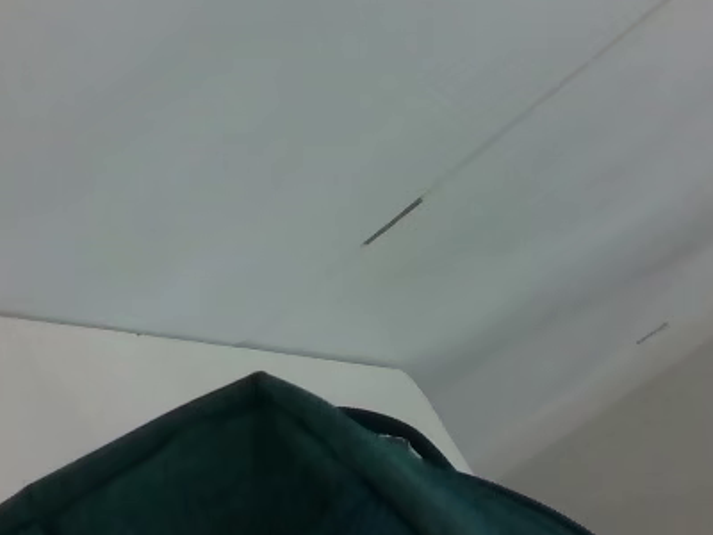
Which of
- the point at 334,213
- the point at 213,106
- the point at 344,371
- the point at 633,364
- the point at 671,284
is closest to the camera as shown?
the point at 213,106

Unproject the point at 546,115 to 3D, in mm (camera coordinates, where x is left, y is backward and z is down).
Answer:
(-104, -607, -84)

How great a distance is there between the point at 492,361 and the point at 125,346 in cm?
52.5

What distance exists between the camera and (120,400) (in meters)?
0.521

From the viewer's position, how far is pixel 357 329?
744 millimetres

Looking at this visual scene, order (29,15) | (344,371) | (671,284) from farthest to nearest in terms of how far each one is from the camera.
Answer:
1. (671,284)
2. (344,371)
3. (29,15)

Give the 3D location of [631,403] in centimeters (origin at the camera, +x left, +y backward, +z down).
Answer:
(-40.9, -165.4, 20.3)

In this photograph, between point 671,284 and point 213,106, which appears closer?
point 213,106

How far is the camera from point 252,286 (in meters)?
0.595

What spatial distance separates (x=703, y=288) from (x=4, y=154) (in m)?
0.981

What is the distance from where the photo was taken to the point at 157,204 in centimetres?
46.8

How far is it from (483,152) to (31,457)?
298 millimetres

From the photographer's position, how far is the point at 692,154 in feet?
2.635

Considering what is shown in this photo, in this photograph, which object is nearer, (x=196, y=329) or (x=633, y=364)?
(x=196, y=329)

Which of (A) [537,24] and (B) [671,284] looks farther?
(B) [671,284]

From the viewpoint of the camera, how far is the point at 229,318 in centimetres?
61.4

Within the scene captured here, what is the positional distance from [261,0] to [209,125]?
0.219 feet

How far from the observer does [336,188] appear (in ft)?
1.796

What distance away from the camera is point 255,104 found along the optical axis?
0.444 m

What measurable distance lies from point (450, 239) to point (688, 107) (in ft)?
0.579

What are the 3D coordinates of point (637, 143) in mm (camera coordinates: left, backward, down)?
(-182, -722, -81)

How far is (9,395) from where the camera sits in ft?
1.494
